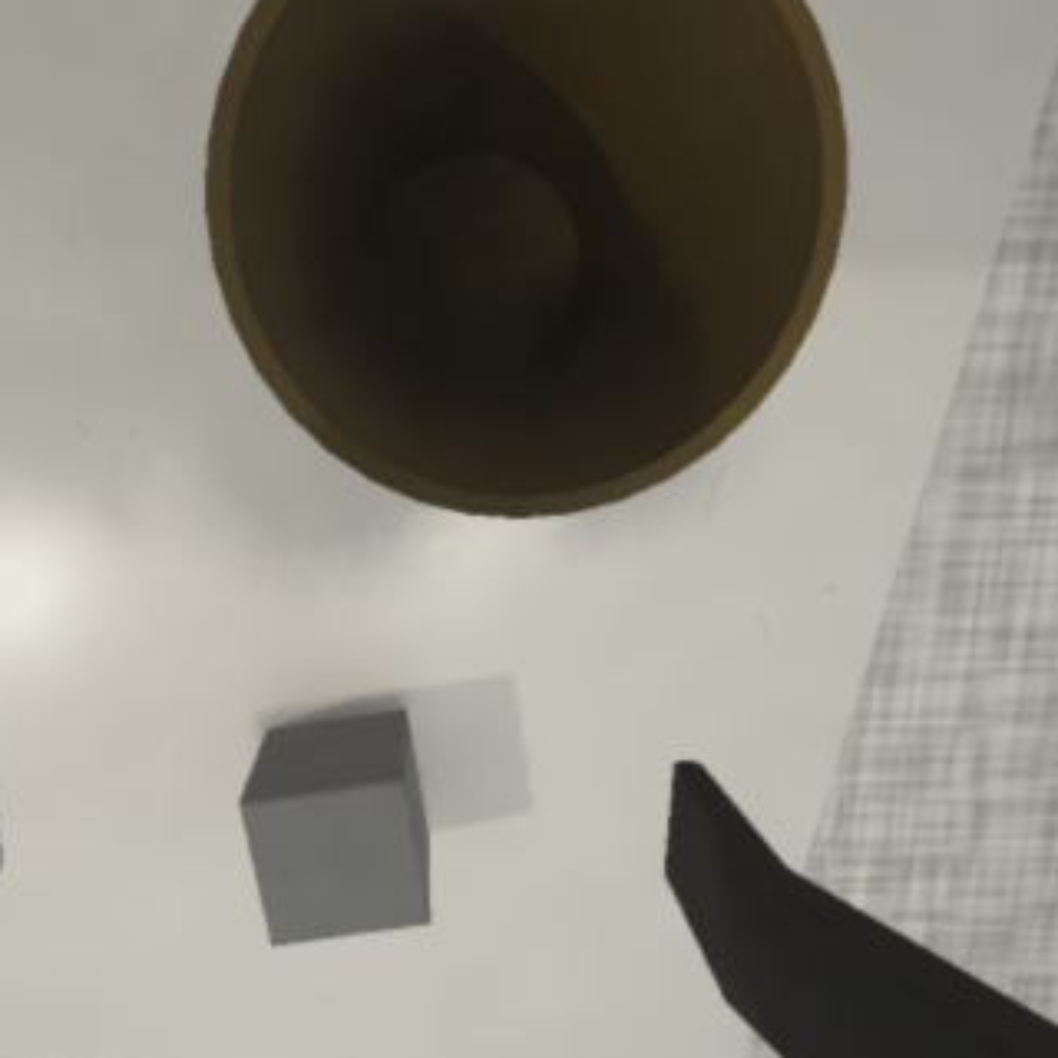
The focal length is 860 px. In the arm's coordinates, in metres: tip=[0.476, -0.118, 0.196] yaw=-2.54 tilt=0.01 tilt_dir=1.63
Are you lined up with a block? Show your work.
Block: at (338, 828)
Spot straight below the gripper: (374, 586)
Gap right in the picture ≈ -0.006 m
Gap up in the picture ≈ -0.047 m
Picture right, in the arm's axes = (cos(yaw), sin(yaw)) = (cos(-2.54), sin(-2.54)) = (-0.824, -0.566)
Picture up, in the arm's axes = (-sin(yaw), cos(yaw)) = (0.566, -0.824)
Move = gap right · picture right + gap up · picture up = -0.006 · (-0.824, -0.566) + (-0.047) · (0.566, -0.824) = (-0.022, 0.042) m
New position = tip + move = (0.476, -0.118) + (-0.022, 0.042) = (0.454, -0.076) m
Length of the move = √((-0.022)² + 0.042²) = 0.047 m
Lined up (within 0.02 m)? 0.047 ≥ 0.02, so no
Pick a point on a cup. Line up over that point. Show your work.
Cup: at (527, 176)
Spot straight below the gripper: (374, 586)
Gap right in the picture ≈ 0.035 m
Gap up in the picture ≈ 0.102 m
Picture right, in the arm's axes = (cos(yaw), sin(yaw)) = (cos(-2.54), sin(-2.54)) = (-0.824, -0.566)
Picture up, in the arm's axes = (-sin(yaw), cos(yaw)) = (0.566, -0.824)
Move = gap right · picture right + gap up · picture up = 0.035 · (-0.824, -0.566) + 0.102 · (0.566, -0.824) = (0.029, -0.104) m
New position = tip + move = (0.476, -0.118) + (0.029, -0.104) = (0.505, -0.222) m
Length of the move = √(0.029² + (-0.104)²) = 0.108 m
Lined up before moving (within 0.02 m)? 0.108 ≥ 0.02, so no
